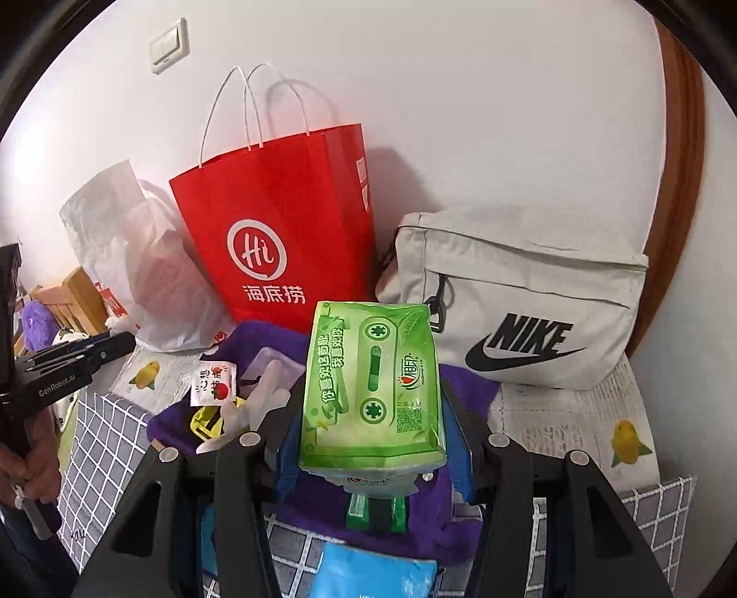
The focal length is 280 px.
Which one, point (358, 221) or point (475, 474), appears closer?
point (475, 474)

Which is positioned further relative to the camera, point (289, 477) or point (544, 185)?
point (544, 185)

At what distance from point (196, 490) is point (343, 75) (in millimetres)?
413

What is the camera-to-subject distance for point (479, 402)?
282mm

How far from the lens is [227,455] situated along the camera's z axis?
0.07 metres

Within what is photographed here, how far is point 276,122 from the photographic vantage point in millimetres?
318

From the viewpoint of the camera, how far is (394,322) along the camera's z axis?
0.12m

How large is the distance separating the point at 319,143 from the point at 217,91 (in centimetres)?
27.0

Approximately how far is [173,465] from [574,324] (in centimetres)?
33.8

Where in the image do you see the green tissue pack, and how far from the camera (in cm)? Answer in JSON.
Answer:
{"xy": [373, 382], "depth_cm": 10.4}

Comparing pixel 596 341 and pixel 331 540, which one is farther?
pixel 596 341

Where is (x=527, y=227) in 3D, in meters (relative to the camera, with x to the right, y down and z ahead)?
(0.170, -0.094, 0.271)

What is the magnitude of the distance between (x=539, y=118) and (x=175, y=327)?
605 millimetres

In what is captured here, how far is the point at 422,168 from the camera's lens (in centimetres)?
34.1

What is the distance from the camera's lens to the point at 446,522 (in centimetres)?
18.5

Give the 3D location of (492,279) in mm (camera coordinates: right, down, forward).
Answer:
(120, -33, 270)

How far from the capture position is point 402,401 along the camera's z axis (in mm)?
100

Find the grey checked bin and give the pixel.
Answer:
[102,451]

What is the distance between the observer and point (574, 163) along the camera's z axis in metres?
0.28
